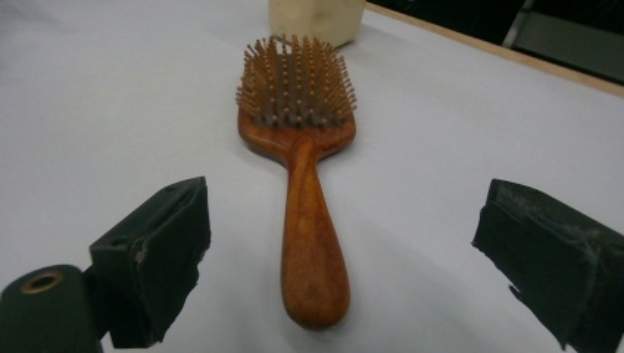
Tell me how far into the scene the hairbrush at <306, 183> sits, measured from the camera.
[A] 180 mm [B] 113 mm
A
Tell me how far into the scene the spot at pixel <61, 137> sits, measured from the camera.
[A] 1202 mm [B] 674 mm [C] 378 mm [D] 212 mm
D
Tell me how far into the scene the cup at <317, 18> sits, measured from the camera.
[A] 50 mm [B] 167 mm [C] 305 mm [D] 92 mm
C
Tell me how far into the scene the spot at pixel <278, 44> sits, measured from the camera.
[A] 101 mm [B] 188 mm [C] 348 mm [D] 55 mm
C
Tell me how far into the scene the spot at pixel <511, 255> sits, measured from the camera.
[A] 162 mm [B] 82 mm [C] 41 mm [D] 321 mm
B
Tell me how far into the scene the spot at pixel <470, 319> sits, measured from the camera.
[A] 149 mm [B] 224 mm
A
